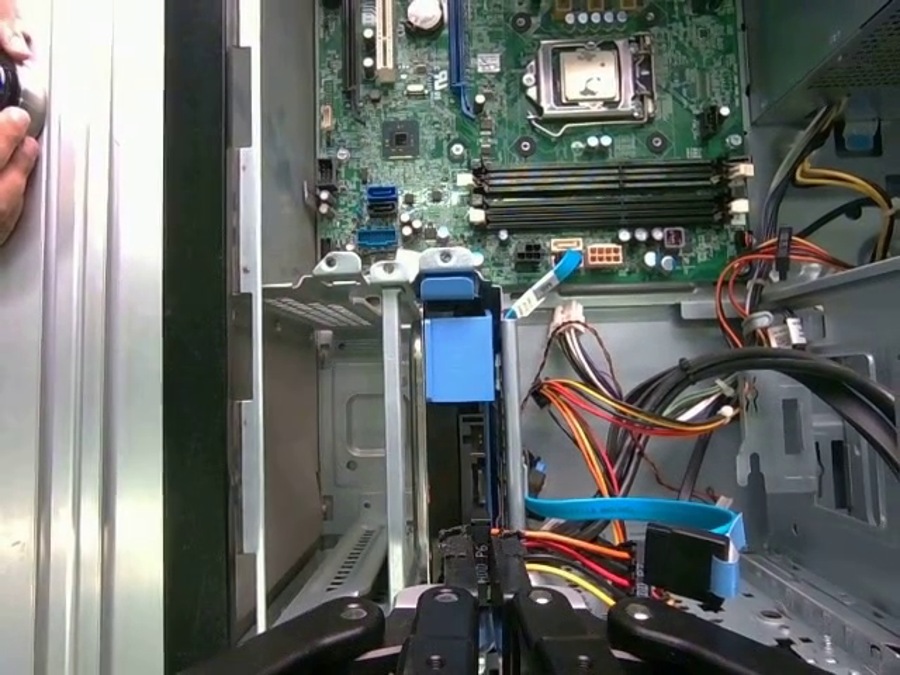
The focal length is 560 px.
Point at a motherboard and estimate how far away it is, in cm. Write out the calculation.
Location: (521, 132)
Edges: (319, 144), (743, 144)
Apparent size = 743 - 319 = 424 px
Actual size ≈ 24.7 cm
Depth = focal length * actual size / apparent size = 560 * 24.7 / 424 = 32.6 cm
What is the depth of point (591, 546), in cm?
17.0
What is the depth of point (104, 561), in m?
0.33
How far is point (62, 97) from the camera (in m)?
0.35
